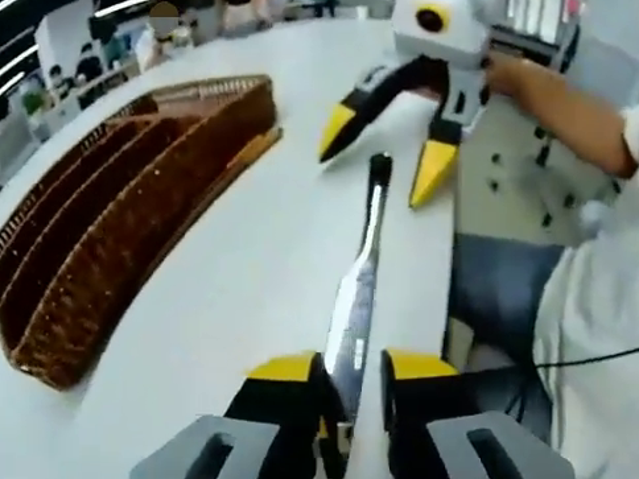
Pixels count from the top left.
Question: What's the straight distance from the spot at pixel (333, 19) over to the spot at pixel (157, 416)?
[A] 7982 millimeters
[B] 923 millimeters
[C] 3889 millimeters
[D] 1895 millimeters
Answer: D

Question: Guess how far the spot at pixel (285, 352) is from the lens.
[A] 28 millimeters
[B] 129 millimeters
[C] 60 millimeters
[D] 276 millimeters
Answer: B

Question: I'd like the distance from the camera to the spot at pixel (329, 289).
[A] 150 millimeters
[B] 35 millimeters
[C] 73 millimeters
[D] 311 millimeters
Answer: A

Question: Range to the spot at pixel (227, 191)?
[A] 364 millimeters
[B] 217 millimeters
[C] 611 millimeters
Answer: B

Question: How far back from the lens is the spot at pixel (333, 19)?
[A] 2550 millimeters
[B] 688 millimeters
[C] 1325 millimeters
[D] 358 millimeters
Answer: C

